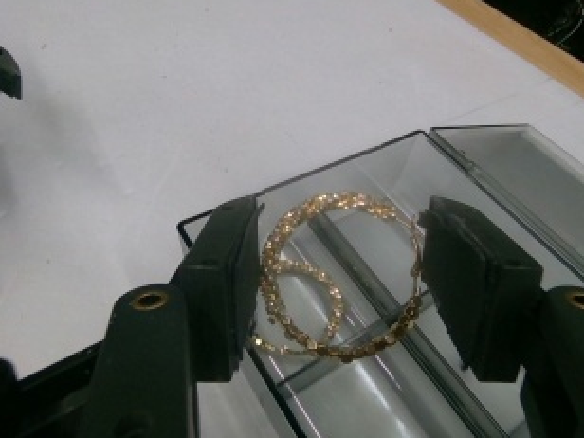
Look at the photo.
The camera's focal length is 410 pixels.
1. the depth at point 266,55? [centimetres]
29.8
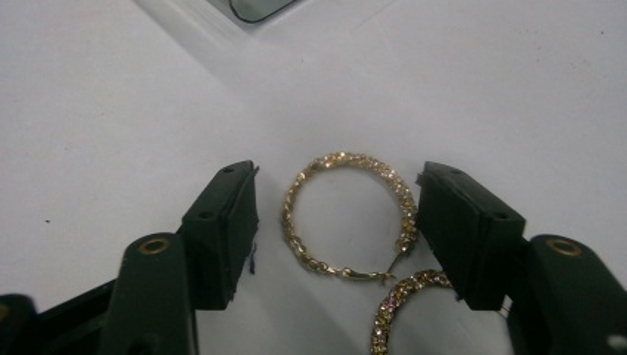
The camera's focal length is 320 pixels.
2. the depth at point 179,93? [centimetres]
13.0
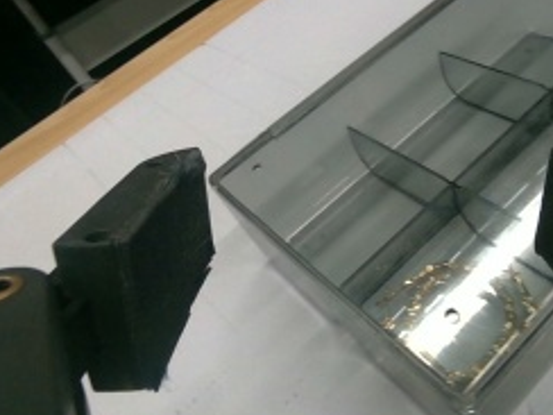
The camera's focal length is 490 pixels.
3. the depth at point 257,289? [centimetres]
20.7
